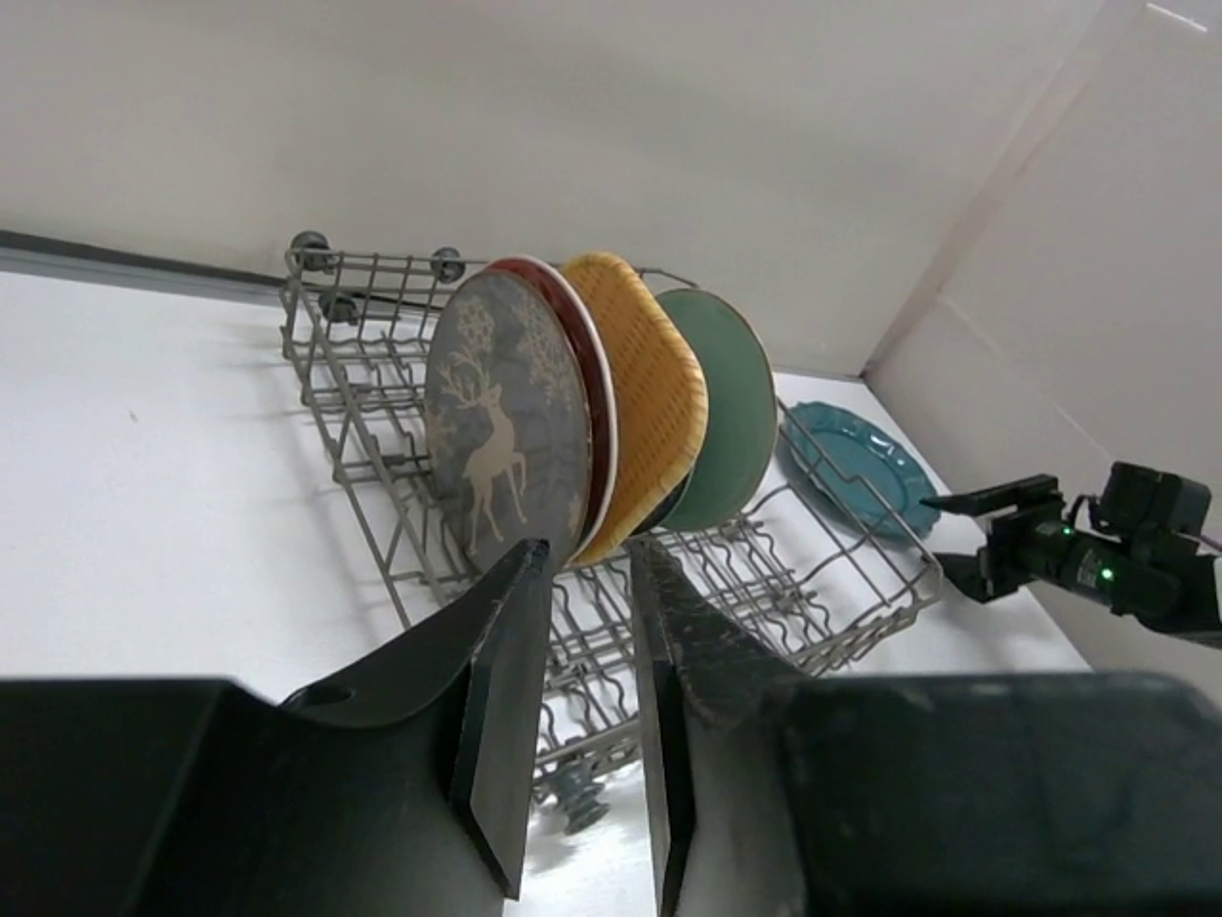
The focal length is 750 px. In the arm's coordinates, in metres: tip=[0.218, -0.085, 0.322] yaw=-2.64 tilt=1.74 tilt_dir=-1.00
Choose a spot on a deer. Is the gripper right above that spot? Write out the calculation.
Deer: at (499, 457)
Going straight down, the gripper lands: below the image
Offset right in the image ≈ 0.013 m
Offset up in the image ≈ 0.270 m
Image right, in the arm's axes = (cos(yaw), sin(yaw)) = (cos(-2.64), sin(-2.64)) = (-0.877, -0.481)
Image up, in the arm's axes = (-sin(yaw), cos(yaw)) = (0.481, -0.877)
Move = offset right × image right + offset up × image up = 0.013 × (-0.877, -0.481) + 0.270 × (0.481, -0.877) = (0.118, -0.243) m
Goal = tip + move = (0.218, -0.085) + (0.118, -0.243) = (0.336, -0.328) m
Length of the move = √(0.118² + (-0.243)²) = 0.270 m
Lined up (within 0.02 m)? 0.270 ≥ 0.02, so no
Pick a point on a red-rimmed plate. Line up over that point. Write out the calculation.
Red-rimmed plate: at (537, 272)
Going straight down, the gripper lands: below the image
Offset right in the image ≈ -0.002 m
Offset up in the image ≈ 0.324 m
Image right, in the arm's axes = (cos(yaw), sin(yaw)) = (cos(-2.64), sin(-2.64)) = (-0.877, -0.481)
Image up, in the arm's axes = (-sin(yaw), cos(yaw)) = (0.481, -0.877)
Move = offset right × image right + offset up × image up = -0.002 × (-0.877, -0.481) + 0.324 × (0.481, -0.877) = (0.158, -0.283) m
Goal = tip + move = (0.218, -0.085) + (0.158, -0.283) = (0.376, -0.368) m
Length of the move = √(0.158² + (-0.283)²) = 0.324 m
Lined up already (within 0.02 m)? 0.324 ≥ 0.02, so no
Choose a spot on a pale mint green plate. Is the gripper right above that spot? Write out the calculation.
Pale mint green plate: at (739, 438)
Going straight down, the gripper lands: below the image
Offset right in the image ≈ 0.181 m
Offset up in the image ≈ 0.332 m
Image right, in the arm's axes = (cos(yaw), sin(yaw)) = (cos(-2.64), sin(-2.64)) = (-0.877, -0.481)
Image up, in the arm's axes = (-sin(yaw), cos(yaw)) = (0.481, -0.877)
Move = offset right × image right + offset up × image up = 0.181 × (-0.877, -0.481) + 0.332 × (0.481, -0.877) = (0.001, -0.378) m
Goal = tip + move = (0.218, -0.085) + (0.001, -0.378) = (0.219, -0.463) m
Length of the move = √(0.001² + (-0.378)²) = 0.378 m
Lined up (within 0.02 m)? 0.378 ≥ 0.02, so no
